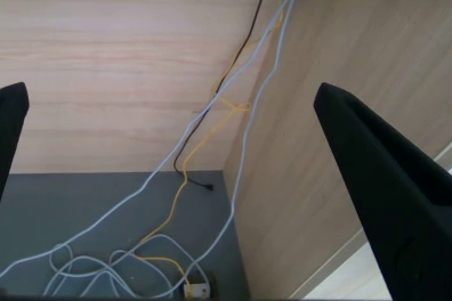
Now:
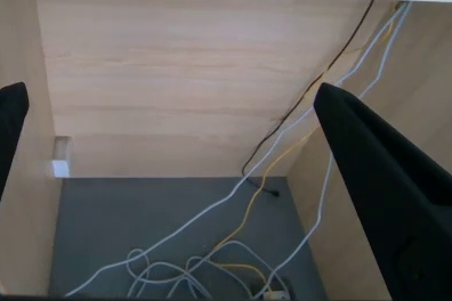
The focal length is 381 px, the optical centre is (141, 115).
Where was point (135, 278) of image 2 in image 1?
[55, 272]
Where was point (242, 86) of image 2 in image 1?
[154, 78]
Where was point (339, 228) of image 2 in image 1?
[257, 221]
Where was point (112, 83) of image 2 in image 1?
[22, 76]
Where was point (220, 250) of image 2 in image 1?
[146, 243]
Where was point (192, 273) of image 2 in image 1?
[114, 266]
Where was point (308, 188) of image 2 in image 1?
[237, 182]
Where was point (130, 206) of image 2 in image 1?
[60, 199]
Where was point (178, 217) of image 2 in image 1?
[107, 209]
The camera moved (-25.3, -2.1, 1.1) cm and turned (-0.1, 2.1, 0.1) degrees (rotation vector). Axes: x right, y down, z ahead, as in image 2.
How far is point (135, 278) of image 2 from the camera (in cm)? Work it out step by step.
In image 1: (55, 272)
Lens distortion: small
Without the rotation = (55, 272) rotated by (0.1, -2.1, -0.1) degrees = (41, 273)
Parallax in x = 41 − 135 = -94 px
Pixels from centre = 41 − 141 = -100 px
Depth = (focal length × move right − pixels from centre × move ahead) ÷ parallax = (381 × (-25.3) − (-100) × 1.1) ÷ (-94) = (-9639.3 − (-110)) ÷ (-94) = -9529.3 ÷ (-94) = 101.4 cm
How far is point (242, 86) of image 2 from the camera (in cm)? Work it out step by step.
In image 1: (154, 78)
Lens distortion: small
Without the rotation = (154, 78) rotated by (0.1, -2.1, -0.1) degrees = (140, 77)
Parallax in x = 140 − 242 = -102 px
Pixels from centre = 140 − 141 = -1 px
Depth = (focal length × move right − pixels from centre × move ahead) ÷ parallax = (381 × (-25.3) − (-1) × 1.1) ÷ (-102) = (-9639.3 − (-1.1)) ÷ (-102) = -9638.2 ÷ (-102) = 94.5 cm
